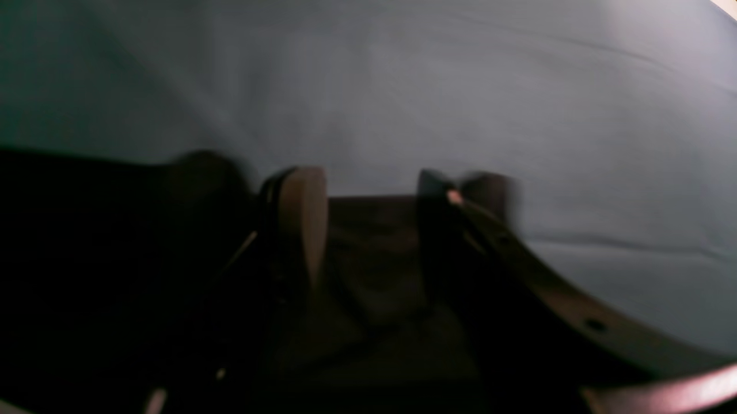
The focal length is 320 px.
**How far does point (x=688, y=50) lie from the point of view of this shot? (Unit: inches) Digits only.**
16.2

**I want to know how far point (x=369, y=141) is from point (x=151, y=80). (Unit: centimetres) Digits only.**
18.0

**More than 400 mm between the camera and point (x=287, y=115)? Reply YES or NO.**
NO

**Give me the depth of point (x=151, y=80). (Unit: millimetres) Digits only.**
249

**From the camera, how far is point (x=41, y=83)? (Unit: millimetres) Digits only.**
231

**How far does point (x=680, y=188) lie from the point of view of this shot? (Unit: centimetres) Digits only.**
33.3

